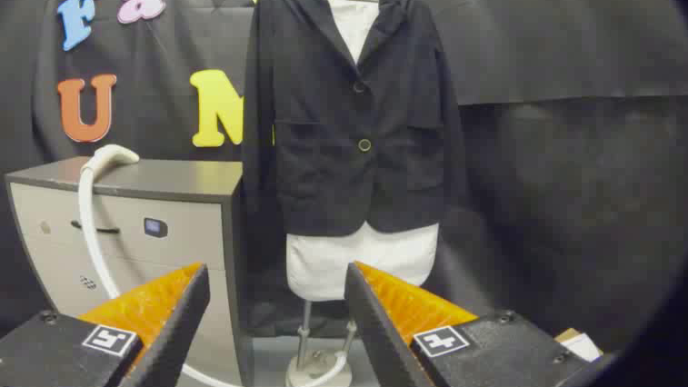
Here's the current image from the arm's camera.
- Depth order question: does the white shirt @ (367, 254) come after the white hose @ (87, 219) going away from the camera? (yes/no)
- Yes.
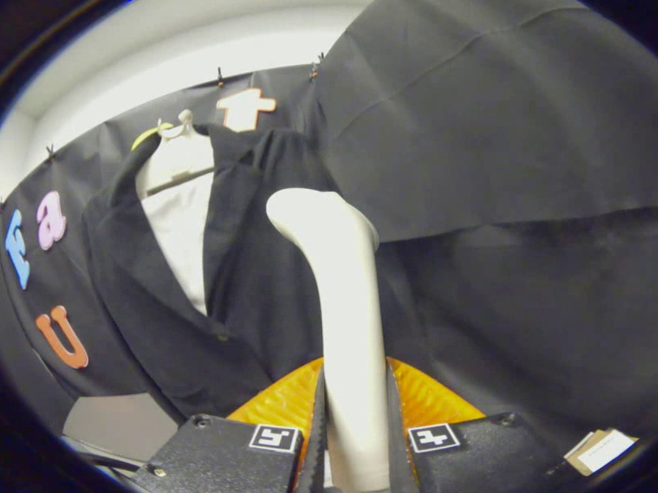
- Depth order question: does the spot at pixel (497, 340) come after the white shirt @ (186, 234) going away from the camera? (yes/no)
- Yes.
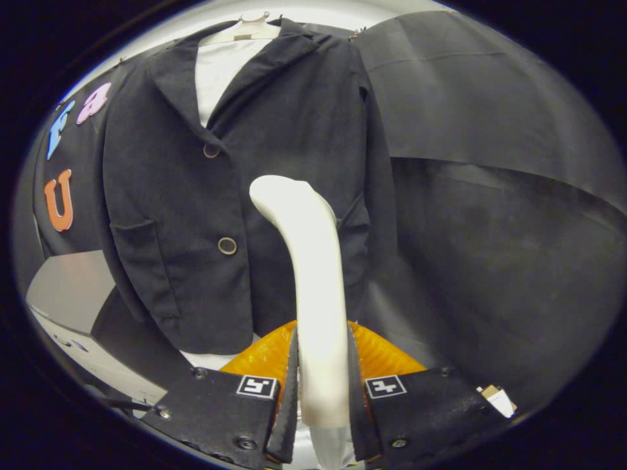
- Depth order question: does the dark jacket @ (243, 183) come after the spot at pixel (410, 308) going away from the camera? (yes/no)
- No.
